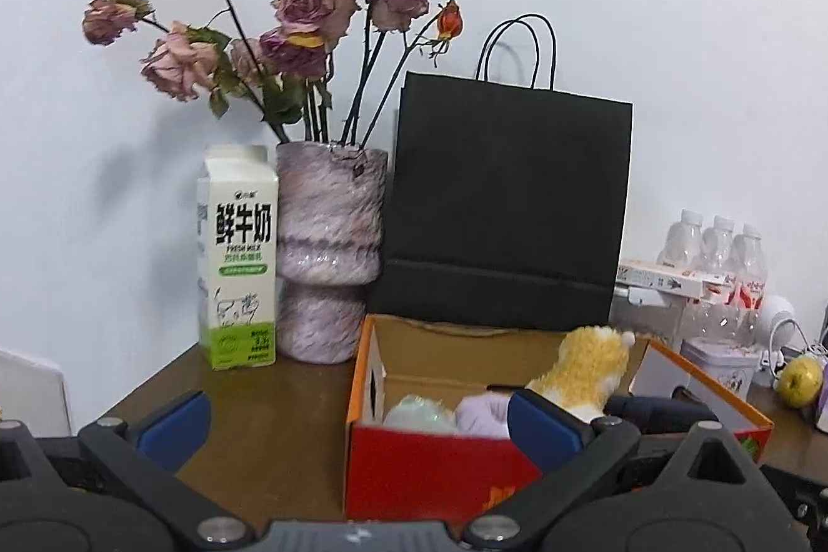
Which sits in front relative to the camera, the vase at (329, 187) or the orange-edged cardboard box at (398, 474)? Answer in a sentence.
Weighing the vase at (329, 187) against the orange-edged cardboard box at (398, 474) for camera distance, the nearer is the orange-edged cardboard box.
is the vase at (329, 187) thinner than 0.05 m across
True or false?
False.
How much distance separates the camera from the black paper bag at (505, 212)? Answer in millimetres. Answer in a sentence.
The camera is separated from the black paper bag at (505, 212) by 455 mm.
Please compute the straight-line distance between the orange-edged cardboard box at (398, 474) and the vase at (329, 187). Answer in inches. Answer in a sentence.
The Euclidean distance from the orange-edged cardboard box at (398, 474) to the vase at (329, 187) measures 11.6 in.
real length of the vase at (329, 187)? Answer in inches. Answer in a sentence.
The actual length of the vase at (329, 187) is close to 9.2 in.
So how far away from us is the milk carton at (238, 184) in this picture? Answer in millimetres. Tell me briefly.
The depth of the milk carton at (238, 184) is 437 mm.
